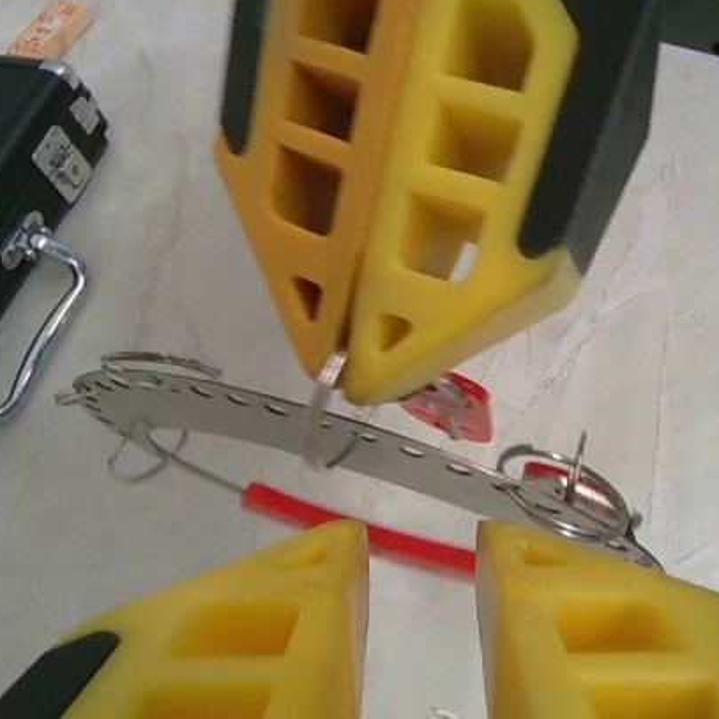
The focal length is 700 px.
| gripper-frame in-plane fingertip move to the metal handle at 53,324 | 7.6 inches left, 4.0 inches down |
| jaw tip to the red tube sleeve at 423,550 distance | 8.6 inches |
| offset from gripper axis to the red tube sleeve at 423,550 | 0.1 inches right, 6.1 inches down |
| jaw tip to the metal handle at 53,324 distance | 13.3 inches |
